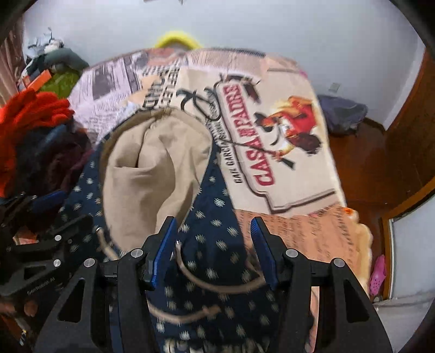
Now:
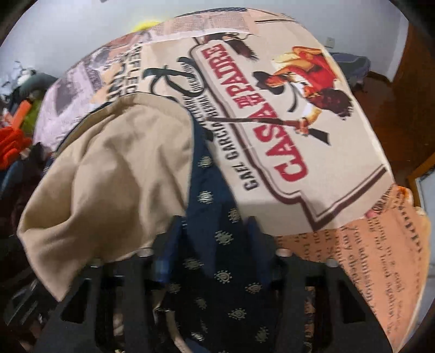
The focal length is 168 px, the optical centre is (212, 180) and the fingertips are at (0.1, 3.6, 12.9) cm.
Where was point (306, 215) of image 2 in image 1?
[267, 205]
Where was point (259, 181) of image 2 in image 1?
[243, 180]
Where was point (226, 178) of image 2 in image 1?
[224, 175]
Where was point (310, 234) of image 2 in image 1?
[268, 215]
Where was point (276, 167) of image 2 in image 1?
[255, 175]
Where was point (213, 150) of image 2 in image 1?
[219, 158]
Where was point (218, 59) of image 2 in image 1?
[233, 97]
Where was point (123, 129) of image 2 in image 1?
[167, 131]
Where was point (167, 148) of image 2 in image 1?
[194, 149]
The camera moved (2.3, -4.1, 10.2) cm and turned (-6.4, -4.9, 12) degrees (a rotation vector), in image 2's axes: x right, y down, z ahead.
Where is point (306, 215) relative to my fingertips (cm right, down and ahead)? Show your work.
Match in image 1: (267, 205)
Lens distortion: too large to triangulate
Depth by eye: about 12.7 cm
Right of the camera: about 8.2 cm
Down from the camera: about 3.1 cm
Offset = (right, down, depth) - fingertips = (8.2, 3.1, 12.7) - (0.1, 3.6, 12.9) = (8.1, -0.5, -0.2) cm
Between the fingers? no
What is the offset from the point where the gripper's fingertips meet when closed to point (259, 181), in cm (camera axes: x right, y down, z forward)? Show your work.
Match in image 1: (243, 180)
Lens distortion: small
Corrected for the turn = (243, 180) rotated by (6.4, 4.9, -12) degrees = (256, 153)
Disparity in y = 153 - 181 = -28 px
Pixels from centre = 153 - 180 = -27 px
Depth = (focal length * move down - pixels from centre * move ahead) / disparity = (168 * (-4.1) - (-27) * 10.2) / (-28) = (-688.8 - (-275.4)) / (-28) = -413.4 / (-28) = 14.8 cm
Right of the camera: about 4.3 cm
Down from the camera: about 0.1 cm
Offset = (right, down, depth) - fingertips = (4.3, 0.1, 14.8) - (0.1, 3.6, 12.9) = (4.2, -3.5, 1.9) cm
Between the fingers? no
